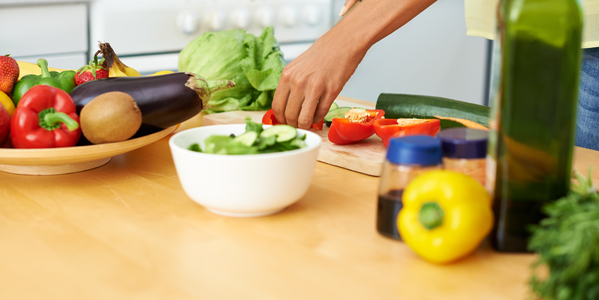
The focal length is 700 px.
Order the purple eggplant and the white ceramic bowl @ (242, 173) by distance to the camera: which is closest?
The white ceramic bowl.

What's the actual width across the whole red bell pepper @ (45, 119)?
73 millimeters.

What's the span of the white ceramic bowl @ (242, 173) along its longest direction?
131 millimeters.

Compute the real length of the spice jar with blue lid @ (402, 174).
94 millimeters.

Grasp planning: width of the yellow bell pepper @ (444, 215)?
82 millimeters.

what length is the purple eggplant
197 millimeters.

